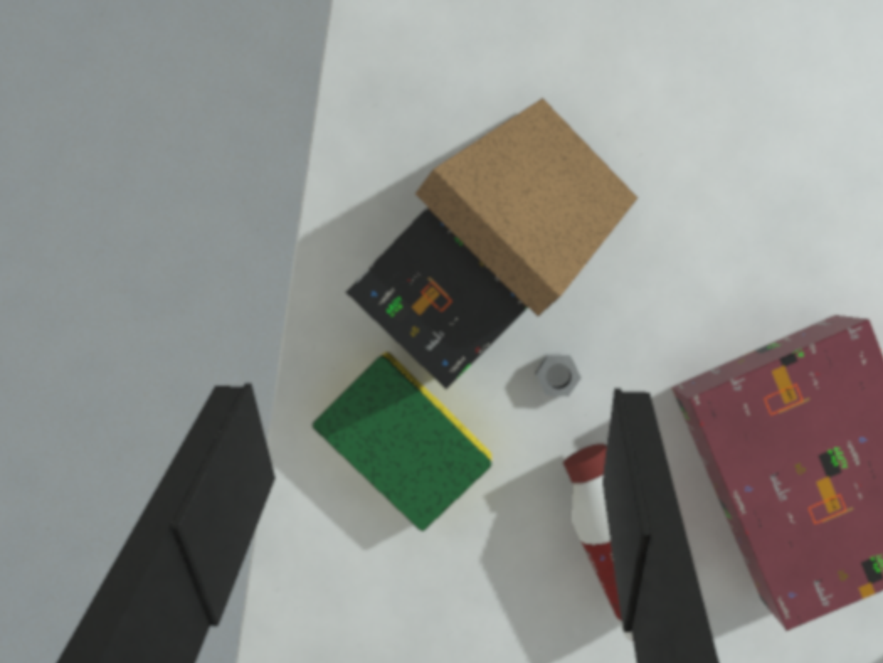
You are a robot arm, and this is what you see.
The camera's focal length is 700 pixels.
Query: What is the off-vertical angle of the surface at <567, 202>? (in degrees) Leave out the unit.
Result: 37
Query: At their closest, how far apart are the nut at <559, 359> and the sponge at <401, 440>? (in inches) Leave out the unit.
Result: 2.1
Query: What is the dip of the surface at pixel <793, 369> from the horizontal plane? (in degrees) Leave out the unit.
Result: 0
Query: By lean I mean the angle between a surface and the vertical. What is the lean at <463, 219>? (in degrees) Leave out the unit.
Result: 53
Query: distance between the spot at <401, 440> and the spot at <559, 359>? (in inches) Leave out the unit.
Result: 4.4
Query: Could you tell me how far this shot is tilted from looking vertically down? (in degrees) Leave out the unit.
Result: 7
